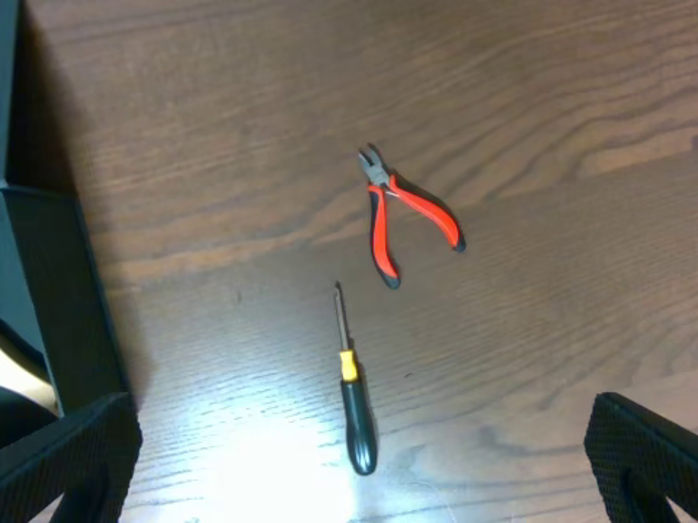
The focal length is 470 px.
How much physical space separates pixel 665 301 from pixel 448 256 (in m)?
0.187

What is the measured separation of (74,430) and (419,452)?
0.352 metres

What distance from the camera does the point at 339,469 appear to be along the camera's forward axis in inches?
15.16

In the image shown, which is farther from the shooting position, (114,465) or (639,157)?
(639,157)

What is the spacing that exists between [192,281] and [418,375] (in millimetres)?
196

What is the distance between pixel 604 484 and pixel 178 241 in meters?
0.344

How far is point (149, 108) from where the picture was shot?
1.209 ft

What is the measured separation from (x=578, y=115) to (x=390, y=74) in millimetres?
155

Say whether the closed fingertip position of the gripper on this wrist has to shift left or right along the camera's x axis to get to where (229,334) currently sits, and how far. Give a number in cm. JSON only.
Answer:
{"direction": "left", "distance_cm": 9.7}

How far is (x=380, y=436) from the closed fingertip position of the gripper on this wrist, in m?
0.310

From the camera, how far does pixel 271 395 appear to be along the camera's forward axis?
1.249 feet

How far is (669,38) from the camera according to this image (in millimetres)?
374

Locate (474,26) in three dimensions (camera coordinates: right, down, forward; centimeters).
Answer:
(10.0, -18.7, 37.0)

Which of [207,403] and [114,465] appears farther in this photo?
[207,403]

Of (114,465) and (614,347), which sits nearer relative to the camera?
(114,465)

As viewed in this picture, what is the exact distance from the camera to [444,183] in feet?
1.232

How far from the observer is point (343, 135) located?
1.222 ft

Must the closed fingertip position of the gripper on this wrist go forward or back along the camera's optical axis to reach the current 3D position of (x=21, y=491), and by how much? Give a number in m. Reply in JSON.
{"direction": "back", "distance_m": 0.031}

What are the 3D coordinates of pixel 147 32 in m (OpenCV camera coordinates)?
(-0.156, -0.177, 0.366)

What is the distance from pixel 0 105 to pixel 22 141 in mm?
47

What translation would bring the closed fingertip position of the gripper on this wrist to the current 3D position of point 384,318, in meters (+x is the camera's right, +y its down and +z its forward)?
(0.027, 0.012, 0.285)

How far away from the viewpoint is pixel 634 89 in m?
0.375

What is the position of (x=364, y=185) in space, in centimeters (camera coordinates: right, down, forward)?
(1.3, -6.1, 37.5)

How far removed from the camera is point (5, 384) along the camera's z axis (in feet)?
1.176

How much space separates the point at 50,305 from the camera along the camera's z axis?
0.310 m
